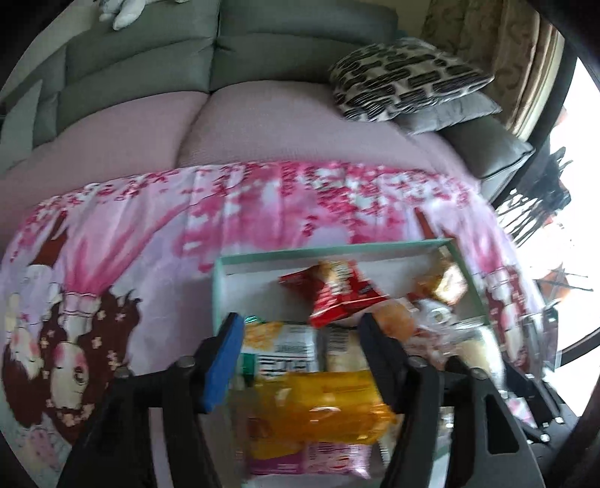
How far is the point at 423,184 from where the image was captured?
375mm

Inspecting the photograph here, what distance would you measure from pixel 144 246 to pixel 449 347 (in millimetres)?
329

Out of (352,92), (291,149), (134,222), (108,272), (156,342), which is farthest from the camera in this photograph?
(352,92)

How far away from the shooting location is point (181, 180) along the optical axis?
295 millimetres

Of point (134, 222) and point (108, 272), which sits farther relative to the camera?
point (134, 222)

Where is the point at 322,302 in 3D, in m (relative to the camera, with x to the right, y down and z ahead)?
(0.018, 0.033, 0.172)

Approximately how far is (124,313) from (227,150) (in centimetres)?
31.1

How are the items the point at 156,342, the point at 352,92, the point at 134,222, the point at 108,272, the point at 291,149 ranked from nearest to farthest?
the point at 156,342 → the point at 108,272 → the point at 134,222 → the point at 291,149 → the point at 352,92

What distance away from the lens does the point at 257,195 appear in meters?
0.29

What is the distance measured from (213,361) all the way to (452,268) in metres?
0.25

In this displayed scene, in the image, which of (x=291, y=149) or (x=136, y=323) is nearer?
(x=136, y=323)

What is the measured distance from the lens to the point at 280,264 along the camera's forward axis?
0.23 m

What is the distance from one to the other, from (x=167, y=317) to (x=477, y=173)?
77.5 cm

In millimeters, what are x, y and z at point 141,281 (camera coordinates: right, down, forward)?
(-170, 25, 207)

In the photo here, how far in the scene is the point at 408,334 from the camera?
0.17m

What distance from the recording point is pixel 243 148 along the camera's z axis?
1.198ft

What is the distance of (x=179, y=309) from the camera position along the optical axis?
0.655 feet

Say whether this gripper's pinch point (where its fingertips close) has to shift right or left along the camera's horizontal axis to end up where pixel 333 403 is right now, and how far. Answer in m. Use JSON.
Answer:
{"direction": "right", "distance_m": 0.021}

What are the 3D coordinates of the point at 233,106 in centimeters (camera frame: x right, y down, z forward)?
(-16.5, -38.1, 47.2)

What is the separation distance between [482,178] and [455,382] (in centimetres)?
70.1

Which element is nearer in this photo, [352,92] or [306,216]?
[306,216]

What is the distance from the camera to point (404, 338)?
0.563 feet

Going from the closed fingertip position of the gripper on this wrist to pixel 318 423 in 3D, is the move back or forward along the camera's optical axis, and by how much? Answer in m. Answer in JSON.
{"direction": "back", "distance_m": 0.022}

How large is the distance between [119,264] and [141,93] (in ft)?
2.58

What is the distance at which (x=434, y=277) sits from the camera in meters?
0.22

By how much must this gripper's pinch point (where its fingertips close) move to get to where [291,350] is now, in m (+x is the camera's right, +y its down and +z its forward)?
(-0.005, 0.036, 0.037)

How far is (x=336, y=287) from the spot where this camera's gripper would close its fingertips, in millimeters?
59
